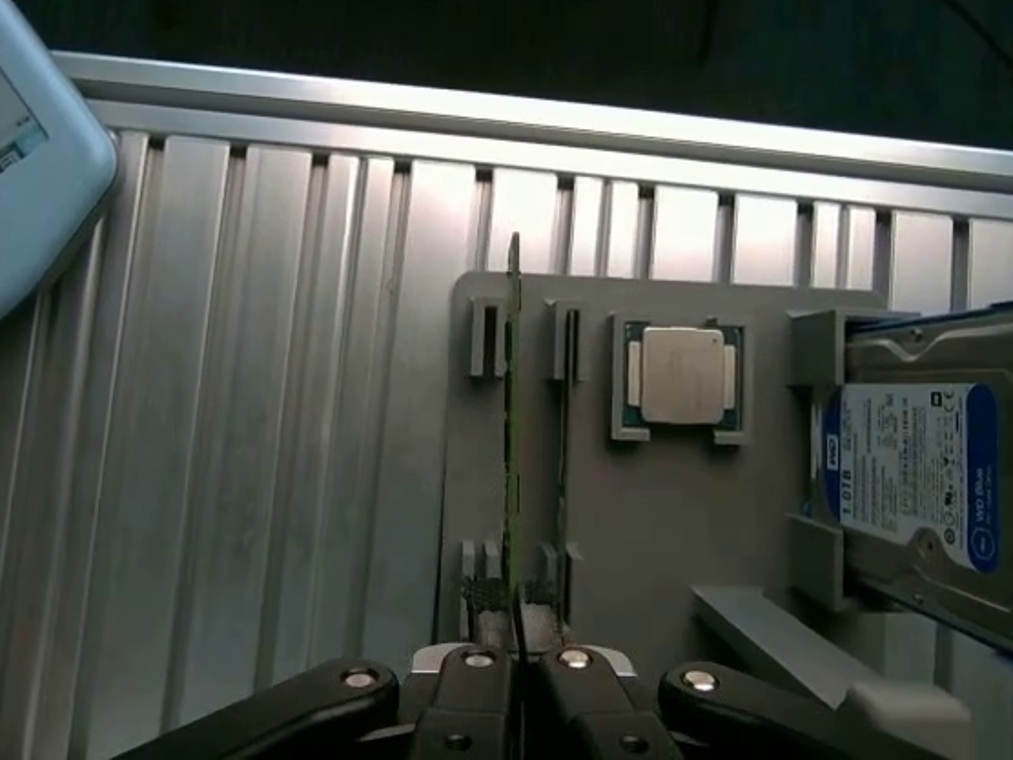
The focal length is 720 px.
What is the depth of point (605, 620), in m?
0.32
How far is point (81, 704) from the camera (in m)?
0.32
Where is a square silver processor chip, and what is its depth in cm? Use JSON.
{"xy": [682, 363], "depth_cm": 32.1}
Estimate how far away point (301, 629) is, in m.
0.33
